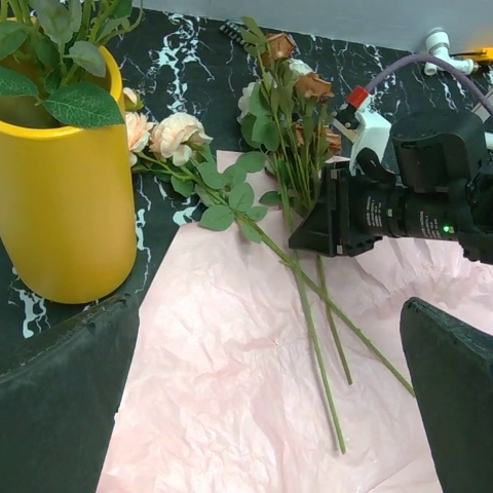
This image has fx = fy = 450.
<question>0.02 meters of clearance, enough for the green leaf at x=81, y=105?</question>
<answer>no</answer>
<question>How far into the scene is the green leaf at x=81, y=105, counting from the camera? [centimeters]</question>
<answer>About 24.6 centimeters.</answer>
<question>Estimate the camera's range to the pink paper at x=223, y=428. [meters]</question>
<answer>The pink paper at x=223, y=428 sits about 0.451 meters away.</answer>
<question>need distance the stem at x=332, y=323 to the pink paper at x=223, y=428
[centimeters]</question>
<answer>Approximately 17.4 centimeters.</answer>
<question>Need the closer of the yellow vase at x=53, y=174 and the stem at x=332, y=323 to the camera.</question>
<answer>It looks like the yellow vase is nearer.</answer>
